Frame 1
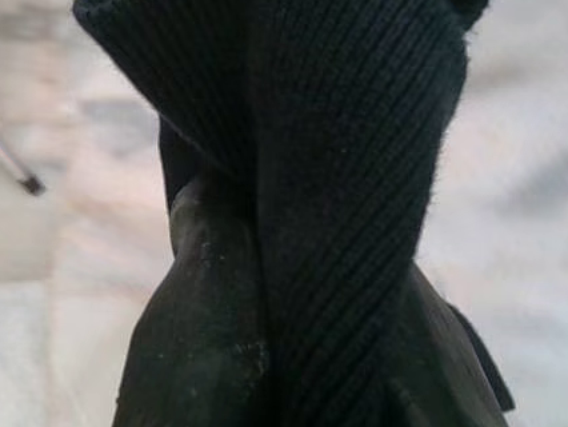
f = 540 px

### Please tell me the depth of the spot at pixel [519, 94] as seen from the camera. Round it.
That's 89 centimetres.

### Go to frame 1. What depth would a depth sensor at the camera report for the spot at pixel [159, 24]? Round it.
6 centimetres or so.

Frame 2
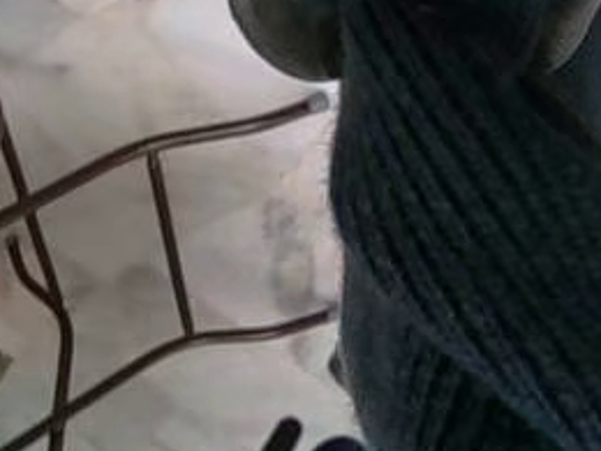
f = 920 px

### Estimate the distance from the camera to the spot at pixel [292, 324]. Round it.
I'd say 147 centimetres.

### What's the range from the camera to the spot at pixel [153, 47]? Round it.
It's about 121 centimetres away.

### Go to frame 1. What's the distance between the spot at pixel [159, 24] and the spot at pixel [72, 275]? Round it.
roughly 81 centimetres

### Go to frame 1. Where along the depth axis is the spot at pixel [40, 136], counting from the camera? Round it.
Close to 89 centimetres.

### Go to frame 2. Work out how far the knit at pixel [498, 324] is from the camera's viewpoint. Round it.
Maybe 6 centimetres.

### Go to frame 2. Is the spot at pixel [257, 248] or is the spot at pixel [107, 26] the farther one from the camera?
The spot at pixel [257, 248], it's more distant.

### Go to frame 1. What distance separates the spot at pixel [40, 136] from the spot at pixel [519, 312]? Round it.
Best guess: 79 centimetres.

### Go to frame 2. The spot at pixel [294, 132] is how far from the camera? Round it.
Depth: 125 centimetres.

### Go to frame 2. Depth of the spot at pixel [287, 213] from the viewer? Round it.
That's 136 centimetres.

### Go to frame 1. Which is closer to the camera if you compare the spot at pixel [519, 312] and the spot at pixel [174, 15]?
The spot at pixel [174, 15] is closer to the camera.

